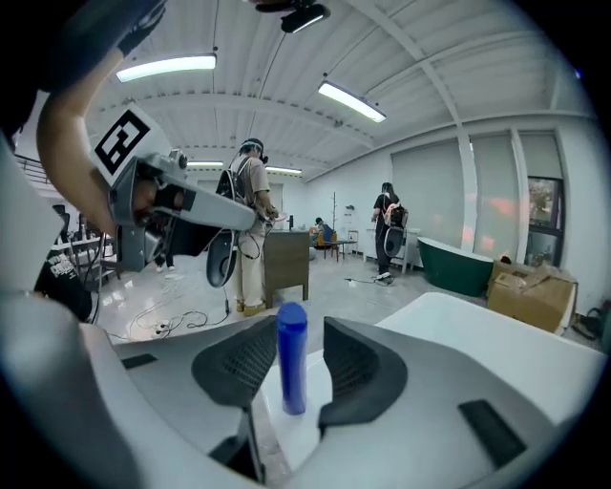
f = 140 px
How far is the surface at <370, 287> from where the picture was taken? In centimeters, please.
Roughly 184.1 cm

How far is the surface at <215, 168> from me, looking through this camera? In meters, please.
Roughly 4.156 m

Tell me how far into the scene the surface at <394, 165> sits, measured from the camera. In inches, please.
Roughly 109.8 in

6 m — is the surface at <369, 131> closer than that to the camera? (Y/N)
Y

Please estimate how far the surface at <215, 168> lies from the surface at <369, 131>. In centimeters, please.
Roughly 478.0 cm

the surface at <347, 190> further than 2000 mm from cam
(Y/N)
Y

